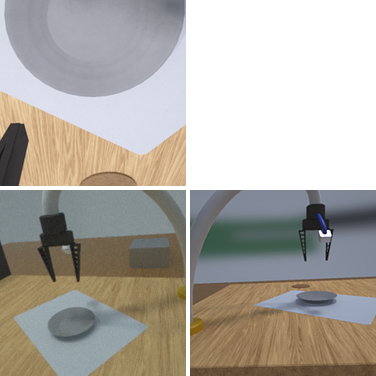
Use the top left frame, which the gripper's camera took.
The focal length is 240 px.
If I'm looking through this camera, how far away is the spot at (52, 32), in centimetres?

~23.2 cm

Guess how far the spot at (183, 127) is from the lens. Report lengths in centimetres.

~33.0 cm

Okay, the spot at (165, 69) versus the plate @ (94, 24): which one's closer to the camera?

The plate @ (94, 24)

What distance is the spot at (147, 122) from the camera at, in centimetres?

~32.0 cm

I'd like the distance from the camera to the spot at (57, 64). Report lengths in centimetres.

~24.7 cm

